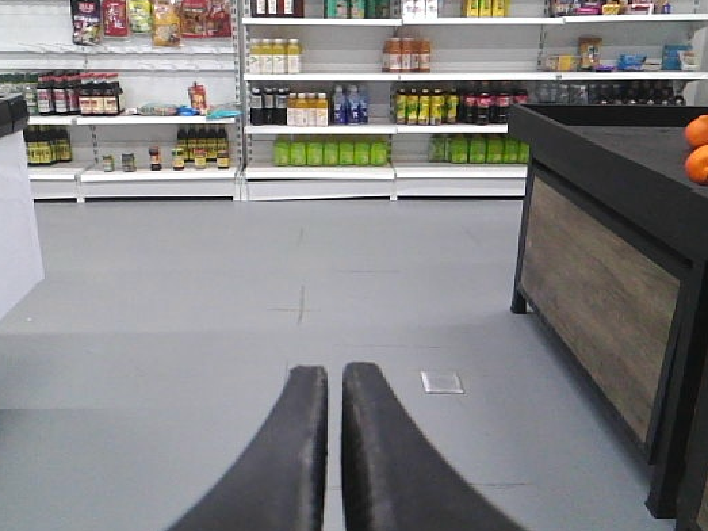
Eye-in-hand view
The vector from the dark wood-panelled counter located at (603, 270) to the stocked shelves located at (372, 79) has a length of 2.40 meters.
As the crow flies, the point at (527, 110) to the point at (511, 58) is 2.22 meters.
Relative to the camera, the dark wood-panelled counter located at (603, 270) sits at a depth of 1.73 meters.
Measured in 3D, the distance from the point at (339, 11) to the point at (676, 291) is 2.85 meters.
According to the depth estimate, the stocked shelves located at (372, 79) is 3.81 meters from the camera.
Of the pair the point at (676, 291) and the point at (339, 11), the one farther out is the point at (339, 11).
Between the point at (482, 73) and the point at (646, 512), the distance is 2.89 meters.
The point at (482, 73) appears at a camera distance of 3.88 meters.
